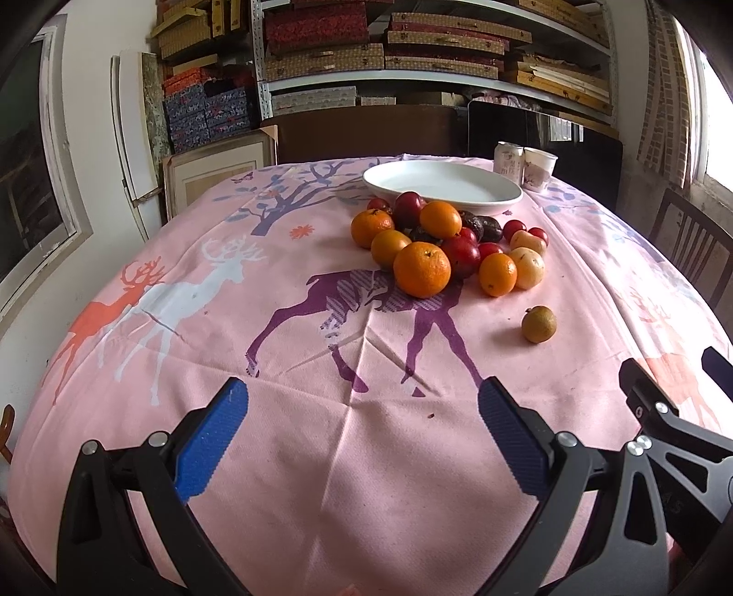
- Checking: how far is the drink can from my camera right now?
A) 44.3 cm
B) 17.3 cm
C) 27.6 cm
D) 70.9 cm
- A
- How far back from the lens is the large orange at x=421, y=266?
A) 21.2 cm
B) 12.7 cm
- A
- I'm about to grab the large orange at x=421, y=266. How wide is it?
A) 1.0 cm
B) 4.7 cm
C) 2.2 cm
D) 10.0 cm
- B
- If I'm looking through this camera, how far away is the white plate?
A) 46.5 cm
B) 69.5 cm
- A
